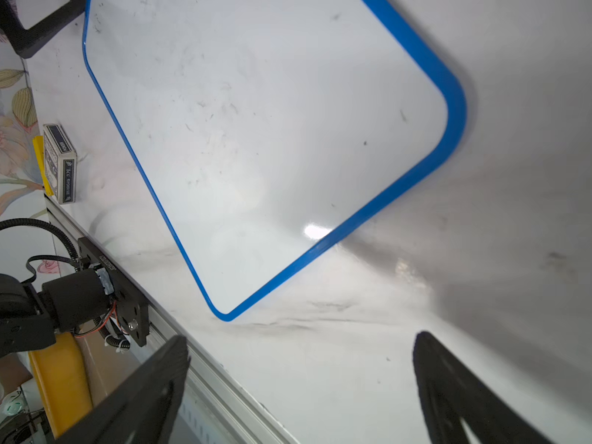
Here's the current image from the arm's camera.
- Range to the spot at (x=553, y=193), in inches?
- 3.2 inches
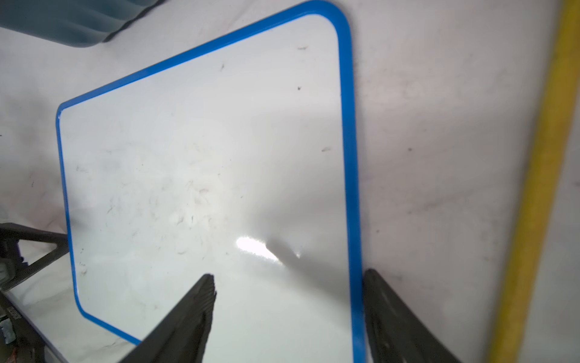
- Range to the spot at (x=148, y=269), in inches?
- 6.7 inches
